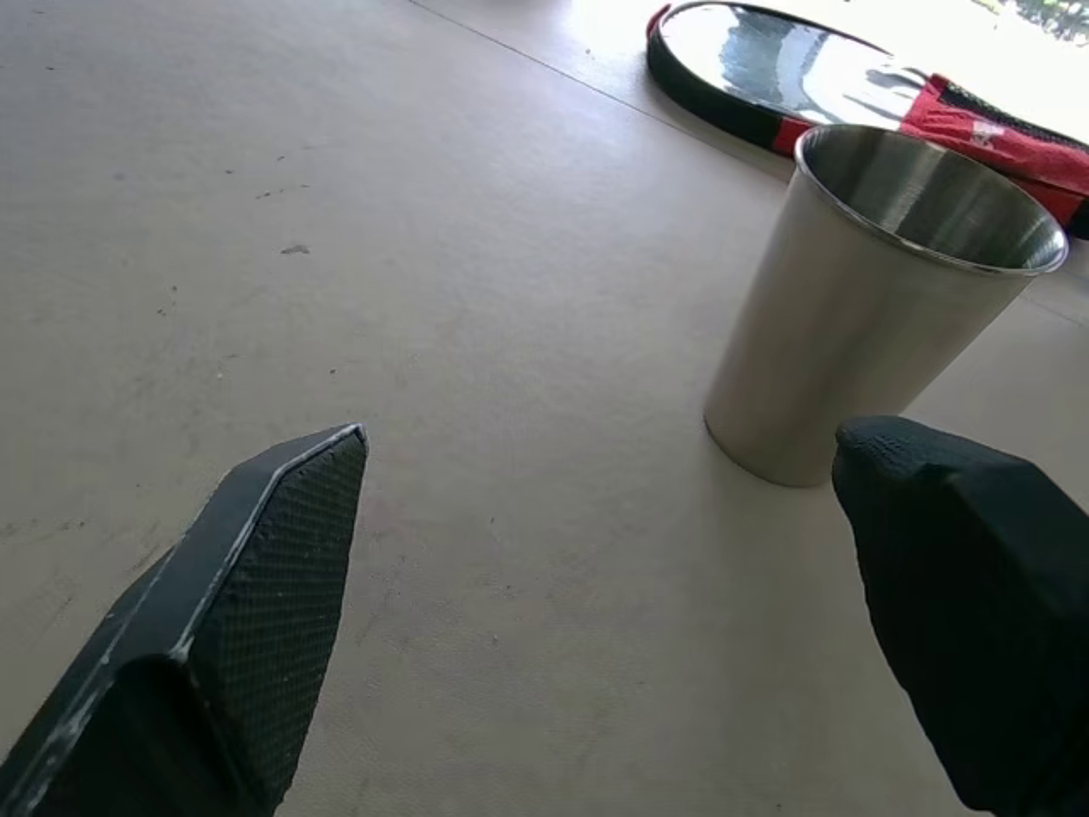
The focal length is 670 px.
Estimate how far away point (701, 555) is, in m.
0.160
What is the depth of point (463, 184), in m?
0.263
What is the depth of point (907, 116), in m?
0.356
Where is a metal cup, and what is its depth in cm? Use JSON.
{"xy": [902, 245], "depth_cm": 13.7}
